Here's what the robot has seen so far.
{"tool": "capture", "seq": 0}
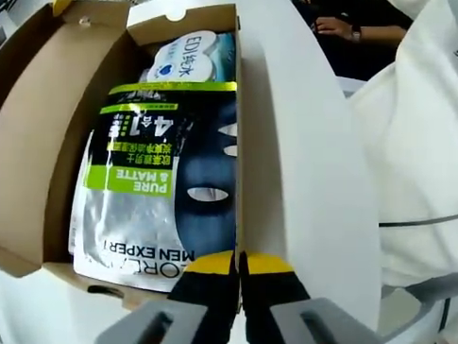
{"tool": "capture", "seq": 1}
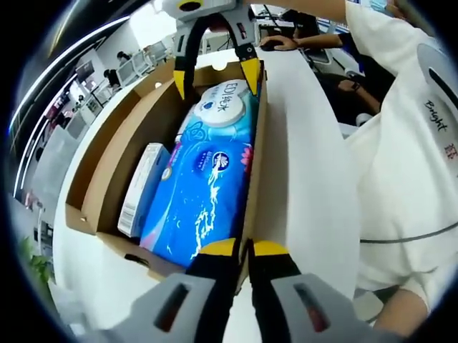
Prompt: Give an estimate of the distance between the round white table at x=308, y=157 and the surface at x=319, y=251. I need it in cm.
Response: Looks like 13.3 cm.

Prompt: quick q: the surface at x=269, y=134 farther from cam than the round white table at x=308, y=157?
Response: yes

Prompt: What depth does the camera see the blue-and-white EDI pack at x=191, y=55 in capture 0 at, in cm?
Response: Maybe 17.6 cm.

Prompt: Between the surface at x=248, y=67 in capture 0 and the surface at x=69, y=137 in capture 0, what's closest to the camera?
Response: The surface at x=69, y=137 in capture 0 is closer to the camera.

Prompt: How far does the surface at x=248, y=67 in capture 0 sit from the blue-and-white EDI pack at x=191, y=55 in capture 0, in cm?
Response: Best guess: 10.5 cm.

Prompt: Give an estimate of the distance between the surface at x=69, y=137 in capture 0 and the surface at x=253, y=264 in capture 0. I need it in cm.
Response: Just about 17.9 cm.

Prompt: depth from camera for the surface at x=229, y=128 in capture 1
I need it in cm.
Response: Around 17.6 cm.

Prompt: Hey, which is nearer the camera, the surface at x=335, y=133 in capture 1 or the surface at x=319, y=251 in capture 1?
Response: Looks like the surface at x=319, y=251 in capture 1.

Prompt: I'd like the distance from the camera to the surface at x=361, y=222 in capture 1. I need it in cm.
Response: 14.8 cm.

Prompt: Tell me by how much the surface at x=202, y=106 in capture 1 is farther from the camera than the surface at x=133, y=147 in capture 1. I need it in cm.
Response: About 3.9 cm.

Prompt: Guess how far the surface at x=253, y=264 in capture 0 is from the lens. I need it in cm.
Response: About 9.0 cm.

